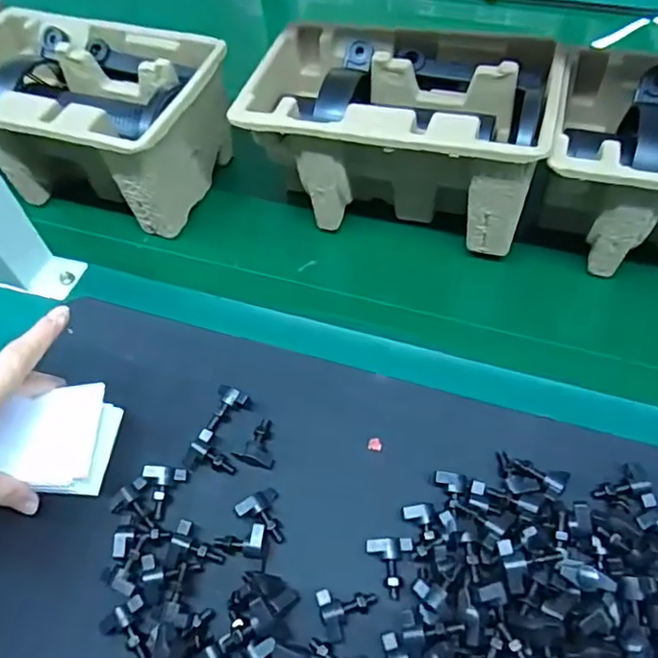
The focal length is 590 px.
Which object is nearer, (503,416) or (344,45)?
(503,416)

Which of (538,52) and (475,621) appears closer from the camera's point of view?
(475,621)

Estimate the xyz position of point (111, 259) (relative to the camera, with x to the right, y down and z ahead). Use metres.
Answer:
(-0.190, -0.061, 0.515)

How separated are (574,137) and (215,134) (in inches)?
11.58

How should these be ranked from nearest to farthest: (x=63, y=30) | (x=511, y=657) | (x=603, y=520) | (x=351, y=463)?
1. (x=511, y=657)
2. (x=603, y=520)
3. (x=351, y=463)
4. (x=63, y=30)

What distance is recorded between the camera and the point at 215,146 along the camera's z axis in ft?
1.711

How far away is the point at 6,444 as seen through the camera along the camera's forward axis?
0.358 metres

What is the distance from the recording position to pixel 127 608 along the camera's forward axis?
1.061 ft

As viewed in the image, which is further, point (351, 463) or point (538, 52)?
point (538, 52)

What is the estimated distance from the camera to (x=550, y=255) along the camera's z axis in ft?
1.693

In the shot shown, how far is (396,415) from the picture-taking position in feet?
1.299

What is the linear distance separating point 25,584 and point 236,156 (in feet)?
1.287

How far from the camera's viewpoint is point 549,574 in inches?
12.13

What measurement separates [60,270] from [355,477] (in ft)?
0.959

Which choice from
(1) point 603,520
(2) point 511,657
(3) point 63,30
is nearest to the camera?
(2) point 511,657

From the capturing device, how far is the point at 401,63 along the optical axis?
45.4cm

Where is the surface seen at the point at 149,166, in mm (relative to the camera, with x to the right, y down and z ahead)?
(-137, -124, 450)

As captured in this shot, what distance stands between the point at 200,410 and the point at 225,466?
0.143ft

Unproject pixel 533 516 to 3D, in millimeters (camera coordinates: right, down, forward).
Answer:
(112, 102, 322)

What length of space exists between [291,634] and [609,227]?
33.8cm

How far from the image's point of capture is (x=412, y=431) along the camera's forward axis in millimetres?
387

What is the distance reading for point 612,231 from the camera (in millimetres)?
419

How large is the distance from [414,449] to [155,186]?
0.281m
